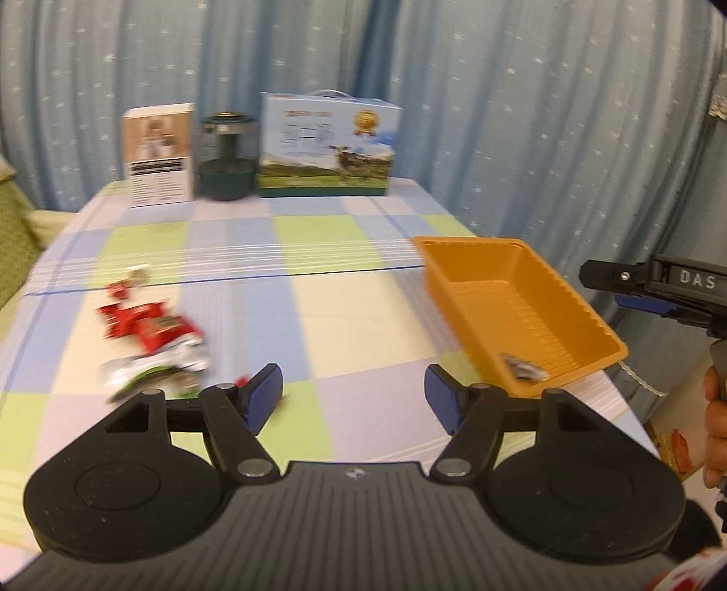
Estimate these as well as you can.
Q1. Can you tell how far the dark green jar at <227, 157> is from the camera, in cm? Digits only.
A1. 58.1

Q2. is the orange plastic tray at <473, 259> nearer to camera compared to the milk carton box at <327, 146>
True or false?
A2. true

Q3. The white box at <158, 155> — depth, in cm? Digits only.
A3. 52.2

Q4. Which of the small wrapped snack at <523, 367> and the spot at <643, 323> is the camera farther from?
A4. spot at <643, 323>

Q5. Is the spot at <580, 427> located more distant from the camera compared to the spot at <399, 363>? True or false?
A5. false

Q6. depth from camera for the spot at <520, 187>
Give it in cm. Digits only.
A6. 92.5

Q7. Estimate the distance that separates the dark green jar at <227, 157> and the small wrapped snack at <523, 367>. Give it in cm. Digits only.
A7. 59.2

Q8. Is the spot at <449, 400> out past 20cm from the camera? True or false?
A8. false

